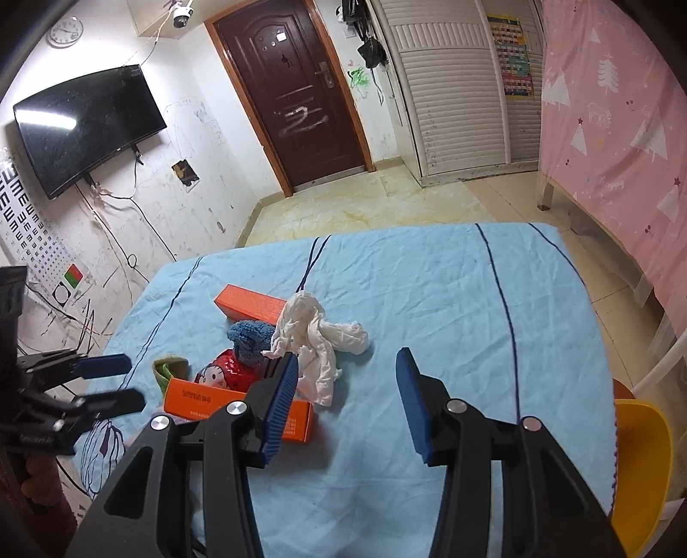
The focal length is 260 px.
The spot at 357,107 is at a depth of 1.87 m.
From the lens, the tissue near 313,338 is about 0.16 m away.
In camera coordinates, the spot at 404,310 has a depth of 0.19 m.
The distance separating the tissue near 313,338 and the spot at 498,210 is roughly 1.67 m.
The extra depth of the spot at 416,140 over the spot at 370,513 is 1.45 m.
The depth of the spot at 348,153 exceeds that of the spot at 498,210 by 0.81 m.
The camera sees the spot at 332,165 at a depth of 2.29 m.
